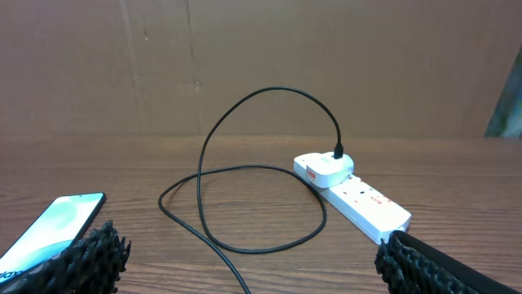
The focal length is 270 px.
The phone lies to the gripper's left.
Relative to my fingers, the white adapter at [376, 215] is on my right.
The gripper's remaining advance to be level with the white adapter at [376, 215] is 197 mm.
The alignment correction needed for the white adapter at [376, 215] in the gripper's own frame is 148 mm to the right and 147 mm down.
